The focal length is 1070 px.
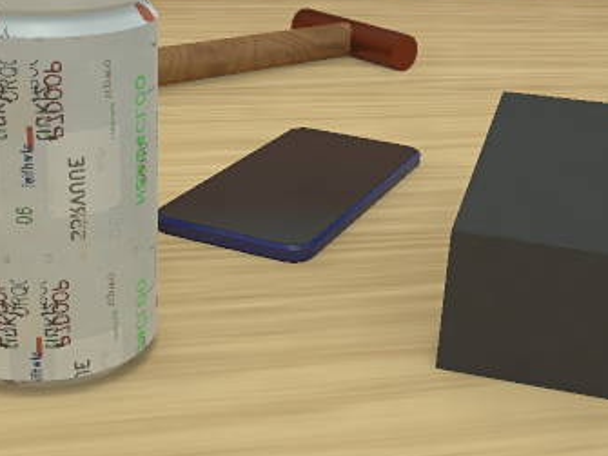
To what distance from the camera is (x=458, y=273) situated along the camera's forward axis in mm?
357

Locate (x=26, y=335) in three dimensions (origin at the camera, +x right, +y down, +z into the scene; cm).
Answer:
(-8.7, 3.4, 33.2)

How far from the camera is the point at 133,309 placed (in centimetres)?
35.0

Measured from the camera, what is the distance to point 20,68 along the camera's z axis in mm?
300

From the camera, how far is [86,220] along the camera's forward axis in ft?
1.063

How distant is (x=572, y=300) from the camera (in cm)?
35.0

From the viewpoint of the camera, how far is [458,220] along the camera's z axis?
14.13 inches

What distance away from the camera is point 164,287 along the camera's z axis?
1.378 feet

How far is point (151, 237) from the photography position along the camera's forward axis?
353 millimetres
